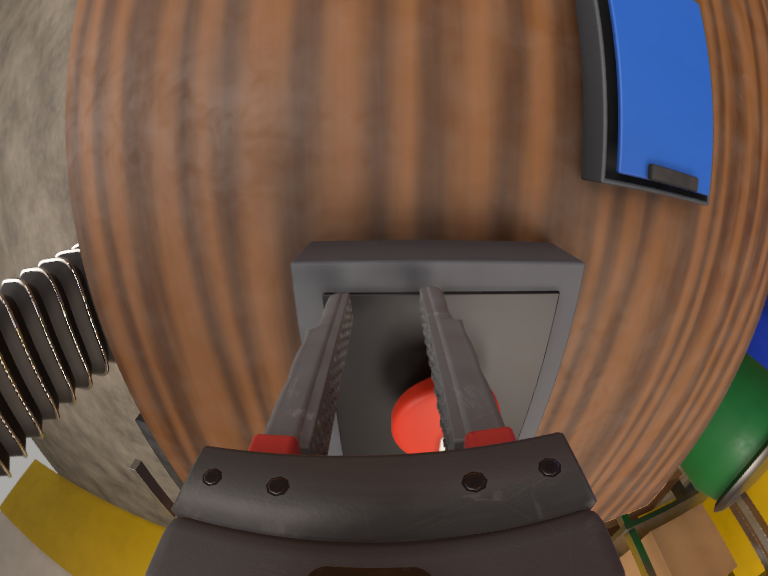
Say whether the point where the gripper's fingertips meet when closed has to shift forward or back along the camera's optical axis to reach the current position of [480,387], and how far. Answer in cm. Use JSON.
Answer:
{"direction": "back", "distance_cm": 8.0}

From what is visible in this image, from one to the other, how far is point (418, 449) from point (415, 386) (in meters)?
0.045

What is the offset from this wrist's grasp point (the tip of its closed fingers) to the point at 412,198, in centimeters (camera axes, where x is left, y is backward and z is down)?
(-1.8, -4.2, -6.9)

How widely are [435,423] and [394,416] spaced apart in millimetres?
24

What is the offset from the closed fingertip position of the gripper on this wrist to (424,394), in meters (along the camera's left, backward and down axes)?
(-0.020, 0.005, 0.048)

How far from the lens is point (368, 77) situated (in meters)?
0.178

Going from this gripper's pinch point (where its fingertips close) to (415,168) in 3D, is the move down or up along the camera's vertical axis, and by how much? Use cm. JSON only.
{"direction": "up", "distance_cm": 8.8}

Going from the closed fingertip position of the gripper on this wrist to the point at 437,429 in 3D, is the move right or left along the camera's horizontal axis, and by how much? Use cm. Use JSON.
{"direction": "right", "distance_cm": 3.0}

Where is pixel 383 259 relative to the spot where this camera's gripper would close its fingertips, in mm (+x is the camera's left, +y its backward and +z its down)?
(1, -9, -24)

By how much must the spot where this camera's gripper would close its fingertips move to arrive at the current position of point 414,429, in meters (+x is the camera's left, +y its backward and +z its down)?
(-0.017, -0.004, 0.072)

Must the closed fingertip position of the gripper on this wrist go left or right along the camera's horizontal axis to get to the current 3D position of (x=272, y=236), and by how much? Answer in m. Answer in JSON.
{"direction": "left", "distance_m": 0.081}

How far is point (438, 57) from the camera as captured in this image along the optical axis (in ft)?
0.564

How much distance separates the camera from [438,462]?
5.5cm

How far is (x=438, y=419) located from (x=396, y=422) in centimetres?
2.4

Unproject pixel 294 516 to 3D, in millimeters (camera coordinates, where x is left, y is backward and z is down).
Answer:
(16, -45, 40)

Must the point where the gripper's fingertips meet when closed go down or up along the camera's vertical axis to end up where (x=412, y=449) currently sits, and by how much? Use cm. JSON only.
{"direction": "down", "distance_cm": 9.0}

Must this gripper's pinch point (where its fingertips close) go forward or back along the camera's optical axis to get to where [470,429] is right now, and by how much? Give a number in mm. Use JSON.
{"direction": "back", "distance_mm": 95}

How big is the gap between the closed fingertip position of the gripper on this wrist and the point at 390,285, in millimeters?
16

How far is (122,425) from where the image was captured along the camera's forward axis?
1568 millimetres

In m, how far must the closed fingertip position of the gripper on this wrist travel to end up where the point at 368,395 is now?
0.075
